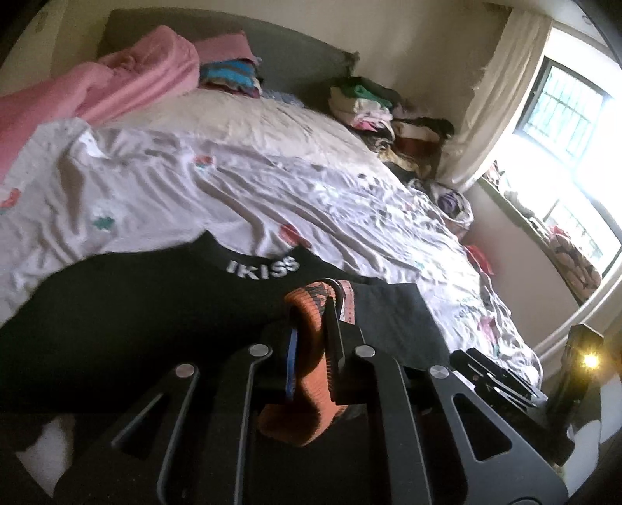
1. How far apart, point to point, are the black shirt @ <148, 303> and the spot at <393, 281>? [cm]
36.5
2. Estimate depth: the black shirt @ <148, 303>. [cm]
18.5
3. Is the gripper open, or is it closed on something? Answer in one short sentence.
The gripper is closed on a piece of orange and dark fabric.
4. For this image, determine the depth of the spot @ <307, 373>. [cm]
9.9
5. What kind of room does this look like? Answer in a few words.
A bedroom with a window
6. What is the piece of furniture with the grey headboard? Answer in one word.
Bed
